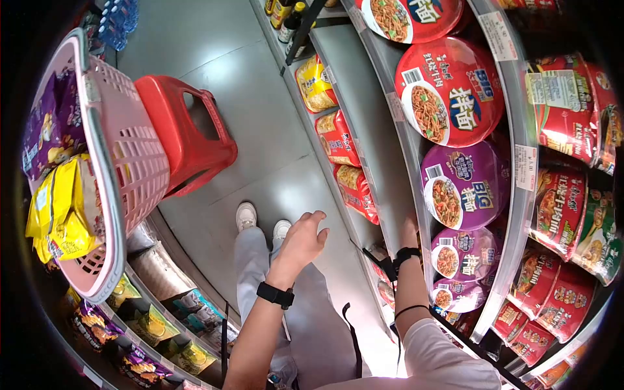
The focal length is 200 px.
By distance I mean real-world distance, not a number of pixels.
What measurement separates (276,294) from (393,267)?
300 mm

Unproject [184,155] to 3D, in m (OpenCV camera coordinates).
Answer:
(-0.312, -0.079, 0.363)

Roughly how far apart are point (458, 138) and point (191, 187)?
81.6 cm

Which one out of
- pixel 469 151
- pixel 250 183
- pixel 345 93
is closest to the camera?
pixel 469 151

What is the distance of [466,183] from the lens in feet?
0.998

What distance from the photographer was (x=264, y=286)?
0.268m

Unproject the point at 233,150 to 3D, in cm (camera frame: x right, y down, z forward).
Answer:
(-37.4, -16.9, 75.9)

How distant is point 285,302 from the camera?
25.8cm

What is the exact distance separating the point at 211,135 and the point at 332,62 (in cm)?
65.2

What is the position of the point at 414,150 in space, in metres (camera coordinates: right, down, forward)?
(0.170, -0.075, 0.343)

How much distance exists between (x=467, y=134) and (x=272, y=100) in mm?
821

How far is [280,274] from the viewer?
0.898 feet

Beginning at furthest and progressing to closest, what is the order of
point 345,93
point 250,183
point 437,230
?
point 250,183 → point 345,93 → point 437,230

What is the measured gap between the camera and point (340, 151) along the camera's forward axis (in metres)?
0.654

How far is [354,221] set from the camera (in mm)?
916

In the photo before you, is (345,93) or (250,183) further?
(250,183)

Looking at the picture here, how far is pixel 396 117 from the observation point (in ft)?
1.095

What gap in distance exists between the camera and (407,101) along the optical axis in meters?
0.295

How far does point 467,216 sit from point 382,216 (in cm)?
32.3

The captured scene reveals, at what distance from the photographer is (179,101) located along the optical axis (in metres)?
0.349

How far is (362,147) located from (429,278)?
0.424m
